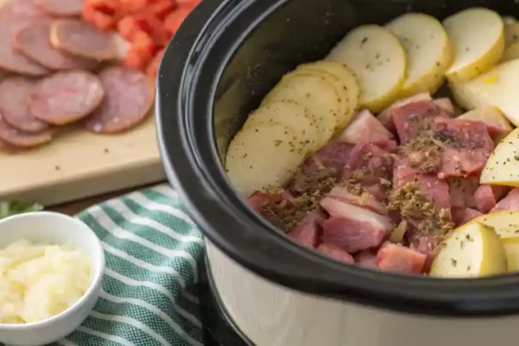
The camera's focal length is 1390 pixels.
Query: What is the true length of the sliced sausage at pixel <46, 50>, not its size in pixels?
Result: Approx. 6.2cm
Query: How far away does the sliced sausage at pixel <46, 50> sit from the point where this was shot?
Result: Approx. 103.6cm
